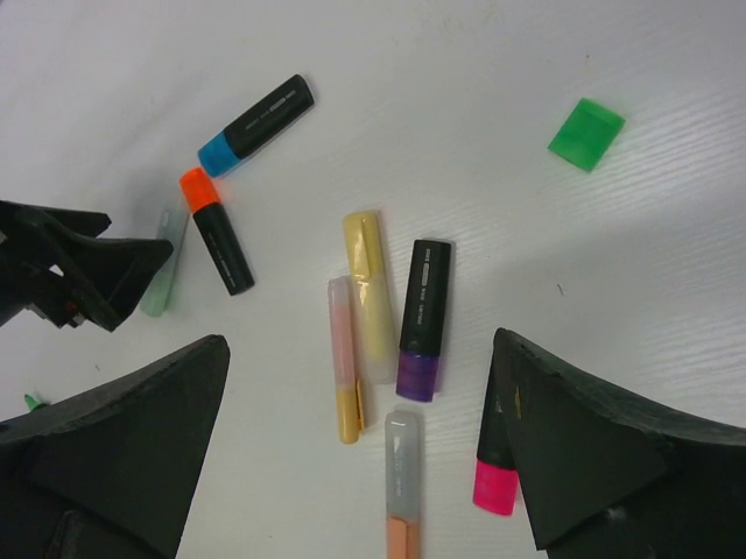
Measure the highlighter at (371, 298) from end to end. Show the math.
True size ≈ 11.7 cm
Endpoints: (361, 213), (381, 383)
Size in the image = √((381 - 361)² + (383 - 213)²) = 171 px
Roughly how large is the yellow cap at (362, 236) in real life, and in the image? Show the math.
True size ≈ 4.2 cm
Endpoints: (359, 213), (368, 277)
Size in the image = √((368 - 359)² + (277 - 213)²) = 65 px
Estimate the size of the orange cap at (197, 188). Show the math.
True size ≈ 3.1 cm
Endpoints: (190, 170), (205, 205)
Size in the image = √((205 - 190)² + (205 - 170)²) = 38 px
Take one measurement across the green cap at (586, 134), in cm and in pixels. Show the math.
True size ≈ 2.5 cm
Endpoints: (567, 121), (607, 148)
Size in the image = √((607 - 567)² + (148 - 121)²) = 48 px
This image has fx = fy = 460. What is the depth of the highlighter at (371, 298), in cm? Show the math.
Distance = focal length · true size / size in the image = 460 · 11.7 / 171 = 31.5 cm
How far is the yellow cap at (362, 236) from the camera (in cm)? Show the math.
Distance = focal length · true size / size in the image = 460 · 4.2 / 65 = 29.7 cm
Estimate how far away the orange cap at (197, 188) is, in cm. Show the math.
Distance = focal length · true size / size in the image = 460 · 3.1 / 38 = 37.5 cm
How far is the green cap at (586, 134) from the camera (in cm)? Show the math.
Distance = focal length · true size / size in the image = 460 · 2.5 / 48 = 24.0 cm
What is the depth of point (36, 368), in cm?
54.5
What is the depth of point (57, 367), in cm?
52.5
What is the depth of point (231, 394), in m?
0.400
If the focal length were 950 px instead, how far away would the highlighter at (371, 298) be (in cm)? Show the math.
Distance = focal length · true size / size in the image = 950 · 11.7 / 171 = 65.0 cm
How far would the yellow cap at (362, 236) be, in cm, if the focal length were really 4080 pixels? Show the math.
Distance = focal length · true size / size in the image = 4080 · 4.2 / 65 = 263.6 cm
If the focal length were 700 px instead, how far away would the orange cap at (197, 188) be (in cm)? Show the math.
Distance = focal length · true size / size in the image = 700 · 3.1 / 38 = 57.1 cm
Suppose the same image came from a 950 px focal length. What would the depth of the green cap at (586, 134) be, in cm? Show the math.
Distance = focal length · true size / size in the image = 950 · 2.5 / 48 = 49.5 cm
